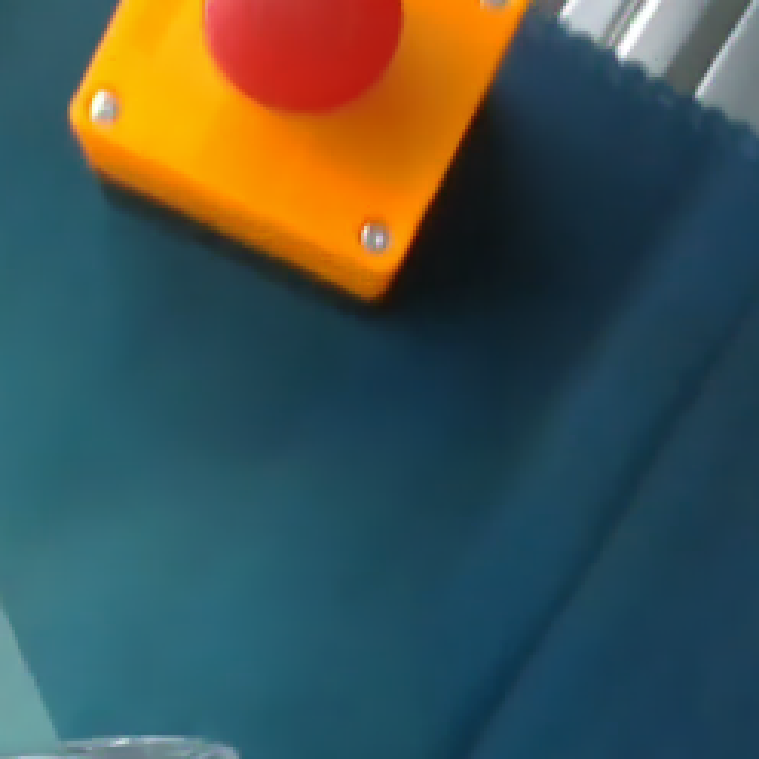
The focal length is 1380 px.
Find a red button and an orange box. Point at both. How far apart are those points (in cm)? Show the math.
Red button: pixel (307, 19), depth ≈ 26.9 cm
Orange box: pixel (313, 188), depth ≈ 29.1 cm
Gap across the image ≈ 2.8 cm
Depth gap = 29.1 - 26.9 = 2.2 cm
Total distance = √(gap across the image² + depth gap²) = √(2.8² + 2.2²) = 3.6 cm
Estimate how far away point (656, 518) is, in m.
0.348
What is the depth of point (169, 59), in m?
0.293
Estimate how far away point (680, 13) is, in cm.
35.5
